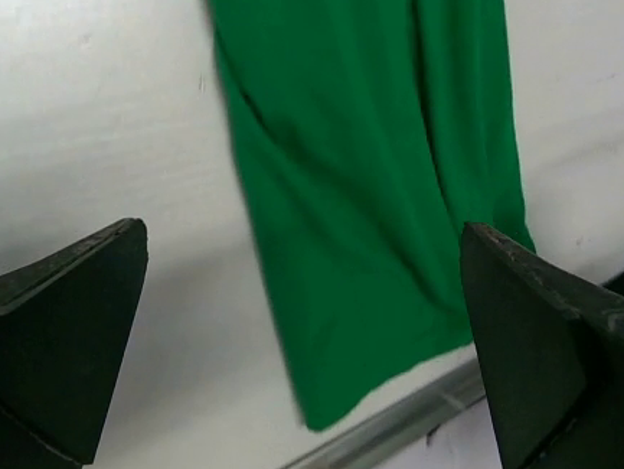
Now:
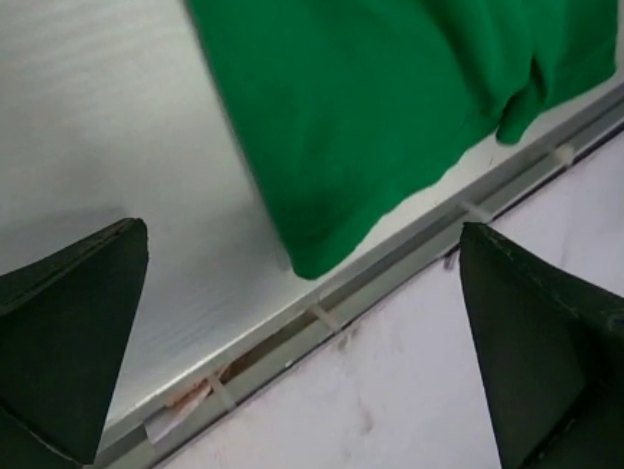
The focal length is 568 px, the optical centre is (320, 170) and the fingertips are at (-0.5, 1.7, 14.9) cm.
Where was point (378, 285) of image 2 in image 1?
[373, 455]
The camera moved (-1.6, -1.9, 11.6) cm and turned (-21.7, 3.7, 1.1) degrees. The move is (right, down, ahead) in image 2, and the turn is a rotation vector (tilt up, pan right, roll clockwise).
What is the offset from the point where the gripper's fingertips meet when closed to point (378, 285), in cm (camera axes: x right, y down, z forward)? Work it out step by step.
In image 1: (373, 455)
Lens distortion: small
With the camera's turn undone = (373, 455) rotated by (21.7, -3.7, -1.1) degrees = (335, 218)
Shift in y = 218 − 285 = -67 px
Pixels from centre = 218 − 170 = 48 px
Depth = (focal length × move down − pixels from centre × move ahead) ÷ shift = (568 × (-1.9) − 48 × 11.6) ÷ (-67) = (-1079.2 − 556.8) ÷ (-67) = -1636 ÷ (-67) = 24.4 cm
Right of the camera = (x − centre x) × depth ÷ focal length = (378 − 320) × 24.4 ÷ 568 = 2.5 cm
Down from the camera = (y − centre y) × depth ÷ focal length = (285 − 170) × 24.4 ÷ 568 = 4.9 cm
Offset = (right, down, depth) − fingertips = (2.5, 4.9, 24.4) − (-0.5, 1.7, 14.9) = (3.0, 3.2, 9.5) cm
Between the fingers? no
